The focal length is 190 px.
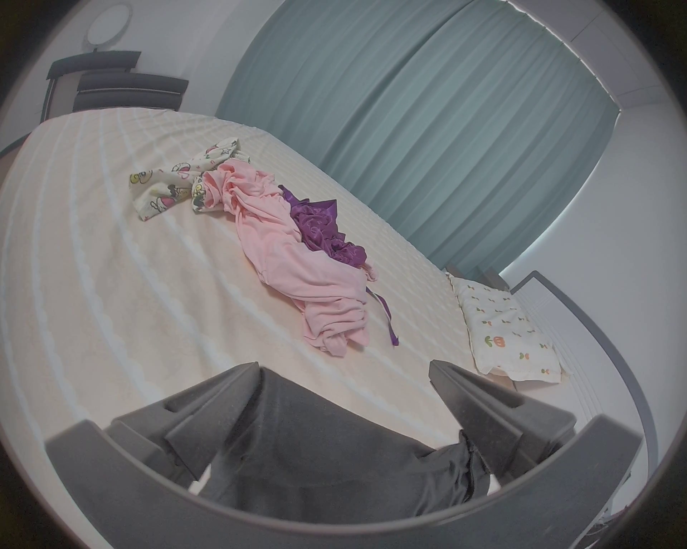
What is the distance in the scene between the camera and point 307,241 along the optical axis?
13.39 inches

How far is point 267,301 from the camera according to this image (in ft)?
0.816

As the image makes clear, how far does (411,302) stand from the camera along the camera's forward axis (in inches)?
20.12

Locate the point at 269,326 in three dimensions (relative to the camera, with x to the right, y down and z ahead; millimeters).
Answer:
(-94, 67, 226)

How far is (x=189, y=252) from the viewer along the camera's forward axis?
217 mm

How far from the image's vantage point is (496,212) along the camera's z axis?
3.473 ft

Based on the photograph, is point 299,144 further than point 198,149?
Yes

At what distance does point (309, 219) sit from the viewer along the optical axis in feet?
1.151

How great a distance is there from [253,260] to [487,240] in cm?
154.7

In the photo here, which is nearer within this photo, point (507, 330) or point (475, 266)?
point (507, 330)

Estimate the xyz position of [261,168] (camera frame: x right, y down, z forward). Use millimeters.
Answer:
(-280, -367, 554)

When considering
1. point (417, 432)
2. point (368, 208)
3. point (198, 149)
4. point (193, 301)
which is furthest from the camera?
point (368, 208)

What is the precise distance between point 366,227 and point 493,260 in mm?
1194

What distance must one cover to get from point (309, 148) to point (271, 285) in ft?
4.952

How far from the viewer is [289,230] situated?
32.7 centimetres

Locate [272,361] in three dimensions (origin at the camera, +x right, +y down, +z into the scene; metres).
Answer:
(-0.082, 0.101, 0.197)

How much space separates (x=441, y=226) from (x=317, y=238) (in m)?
1.236

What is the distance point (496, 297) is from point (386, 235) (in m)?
0.686

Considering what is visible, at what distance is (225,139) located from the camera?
344mm

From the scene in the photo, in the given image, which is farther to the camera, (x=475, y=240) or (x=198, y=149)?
(x=475, y=240)

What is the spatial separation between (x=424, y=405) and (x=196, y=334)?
14.25 inches

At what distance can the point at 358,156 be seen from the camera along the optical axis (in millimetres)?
1244

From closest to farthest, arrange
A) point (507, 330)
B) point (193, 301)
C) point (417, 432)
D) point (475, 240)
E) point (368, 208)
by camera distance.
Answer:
point (193, 301), point (417, 432), point (507, 330), point (368, 208), point (475, 240)
